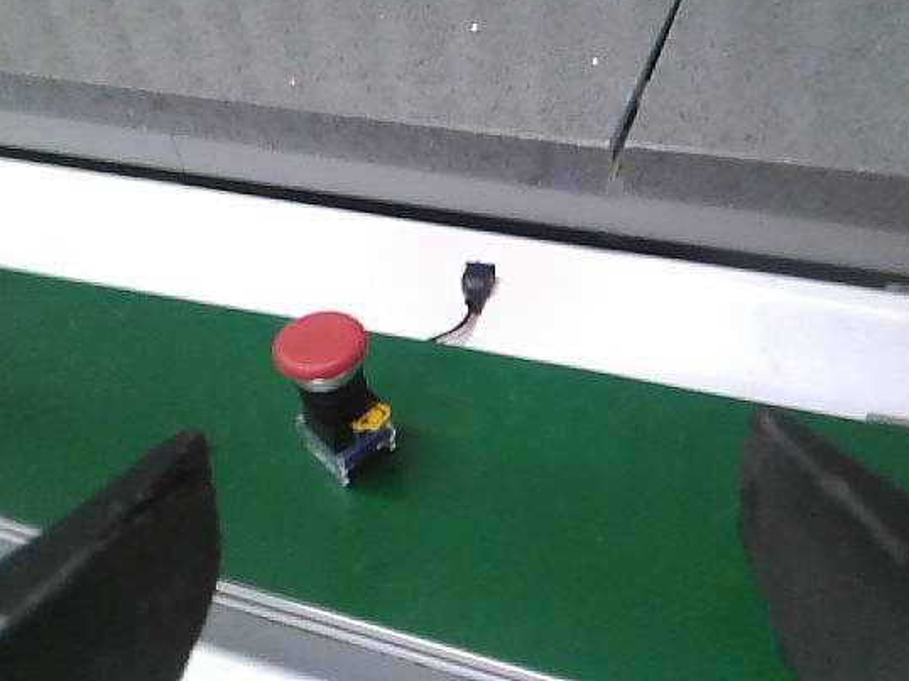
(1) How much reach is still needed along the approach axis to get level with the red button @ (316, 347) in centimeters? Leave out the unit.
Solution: 18.9
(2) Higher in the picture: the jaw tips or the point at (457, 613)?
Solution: the jaw tips
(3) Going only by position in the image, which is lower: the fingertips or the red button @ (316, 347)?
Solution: the fingertips
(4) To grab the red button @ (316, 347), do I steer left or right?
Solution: left
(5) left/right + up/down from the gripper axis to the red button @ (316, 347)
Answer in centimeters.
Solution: left 6.3, then down 7.4
